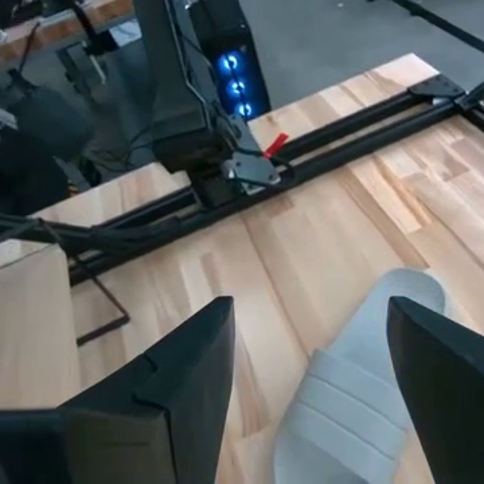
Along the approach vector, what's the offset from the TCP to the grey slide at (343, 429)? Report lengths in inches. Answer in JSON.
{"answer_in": 6.9}

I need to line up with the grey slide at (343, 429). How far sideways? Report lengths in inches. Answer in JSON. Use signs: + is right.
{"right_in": 1.6}

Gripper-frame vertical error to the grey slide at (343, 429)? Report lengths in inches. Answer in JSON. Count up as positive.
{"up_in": -8.2}

